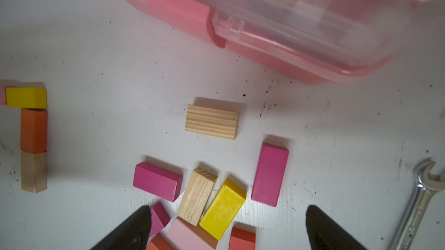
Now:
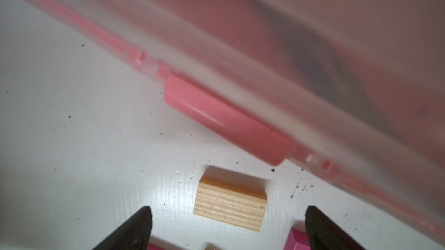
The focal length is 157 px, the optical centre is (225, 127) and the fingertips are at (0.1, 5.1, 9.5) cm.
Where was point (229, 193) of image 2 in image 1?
[209, 111]
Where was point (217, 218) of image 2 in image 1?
[202, 132]
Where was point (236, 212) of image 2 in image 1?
[216, 125]
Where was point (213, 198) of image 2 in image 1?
[198, 116]
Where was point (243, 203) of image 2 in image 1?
[220, 117]
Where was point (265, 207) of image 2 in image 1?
[238, 122]
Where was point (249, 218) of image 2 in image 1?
[226, 128]
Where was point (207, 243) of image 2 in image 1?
[199, 162]
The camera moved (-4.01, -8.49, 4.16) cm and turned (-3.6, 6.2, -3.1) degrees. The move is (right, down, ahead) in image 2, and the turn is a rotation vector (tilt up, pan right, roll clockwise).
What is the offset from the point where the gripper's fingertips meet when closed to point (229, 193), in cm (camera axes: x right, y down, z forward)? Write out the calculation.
Same point in image 1: (209, 111)
Lens distortion: small
Corrected for the turn = (209, 111) rotated by (3.6, -6.2, 3.1) degrees = (193, 99)
Parallax in y = 99 - 193 = -94 px
Pixels from centre = 99 - 127 = -28 px
Depth = (focal length × move down - pixels from centre × move ahead) / parallax = (157 × (-8.49) - (-28) × 4.16) / (-94) = (-1332.93 - (-116.48)) / (-94) = -1216.45 / (-94) = 12.9 cm
Right of the camera ≈ 0.3 cm
Down from the camera ≈ 5.1 cm
From the fingertips = (right, down, depth) - fingertips = (0.3, 5.1, 12.9) - (0.1, 5.1, 9.5) = (0.2, 0.0, 3.4) cm
Would the fingertips close on that exact spot? no
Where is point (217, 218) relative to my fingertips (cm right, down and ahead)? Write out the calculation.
Same point in image 1: (202, 132)
Lens distortion: small
Corrected for the turn = (202, 132) rotated by (3.6, -6.2, 3.1) degrees = (184, 120)
Parallax in y = 120 - 218 = -98 px
Pixels from centre = 120 - 127 = -7 px
Depth = (focal length × move down - pixels from centre × move ahead) / parallax = (157 × (-8.49) - (-7) × 4.16) / (-98) = (-1332.93 - (-29.12)) / (-98) = -1303.81 / (-98) = 13.3 cm
Right of the camera ≈ -0.7 cm
Down from the camera ≈ 7.2 cm
From the fingertips = (right, down, depth) - fingertips = (-0.7, 7.2, 13.3) - (0.1, 5.1, 9.5) = (-0.8, 2.1, 3.8) cm
Would the fingertips close on that exact spot? no
